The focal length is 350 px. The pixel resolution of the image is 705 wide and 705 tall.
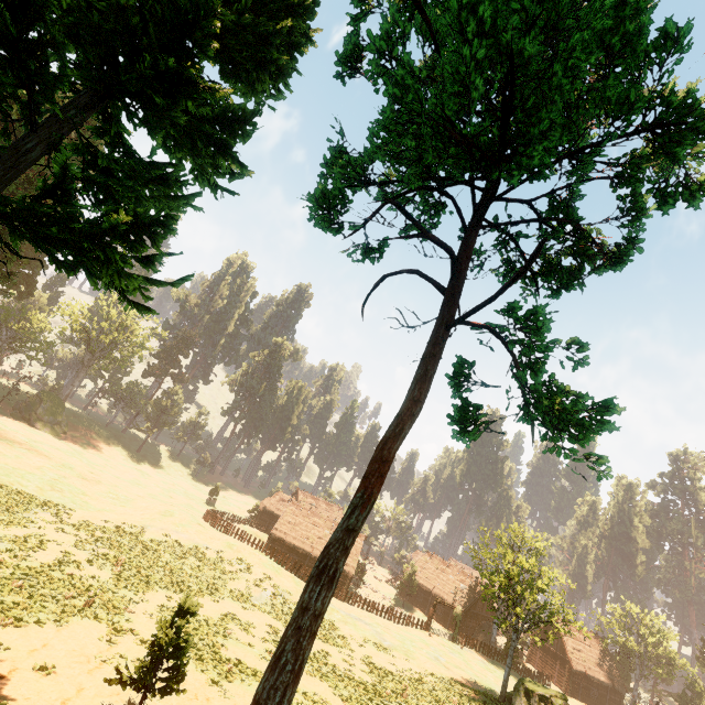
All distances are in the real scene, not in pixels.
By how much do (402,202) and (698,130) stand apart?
7.66 meters

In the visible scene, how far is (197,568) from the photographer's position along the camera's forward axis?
2842cm

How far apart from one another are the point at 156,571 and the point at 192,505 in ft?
101

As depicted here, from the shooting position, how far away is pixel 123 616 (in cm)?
1753

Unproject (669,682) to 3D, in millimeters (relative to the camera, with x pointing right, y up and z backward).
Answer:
(52081, -54255, -57969)

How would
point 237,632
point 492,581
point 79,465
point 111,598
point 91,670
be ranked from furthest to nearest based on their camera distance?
point 79,465
point 492,581
point 237,632
point 111,598
point 91,670

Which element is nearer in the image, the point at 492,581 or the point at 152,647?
the point at 152,647

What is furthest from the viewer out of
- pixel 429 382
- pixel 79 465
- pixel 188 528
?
pixel 79 465

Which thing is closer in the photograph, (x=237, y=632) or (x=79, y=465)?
(x=237, y=632)

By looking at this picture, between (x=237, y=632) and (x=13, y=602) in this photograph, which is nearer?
(x=13, y=602)

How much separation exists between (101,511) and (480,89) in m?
40.6

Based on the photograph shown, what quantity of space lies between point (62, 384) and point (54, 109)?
77070 mm

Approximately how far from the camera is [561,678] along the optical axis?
48.2 metres

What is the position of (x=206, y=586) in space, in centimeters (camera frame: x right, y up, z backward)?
(-1085, -1740, -2620)

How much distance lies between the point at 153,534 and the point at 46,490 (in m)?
9.97

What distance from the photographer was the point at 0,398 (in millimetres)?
54312

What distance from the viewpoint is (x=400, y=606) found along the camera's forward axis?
182ft

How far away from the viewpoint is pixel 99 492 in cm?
3716

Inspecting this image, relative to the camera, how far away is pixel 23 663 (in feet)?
38.2

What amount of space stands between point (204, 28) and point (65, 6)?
2985mm

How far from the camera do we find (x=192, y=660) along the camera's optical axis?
16.1 m

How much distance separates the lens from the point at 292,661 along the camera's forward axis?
7234 millimetres

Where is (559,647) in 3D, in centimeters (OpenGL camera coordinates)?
(2974, -4242, -5075)
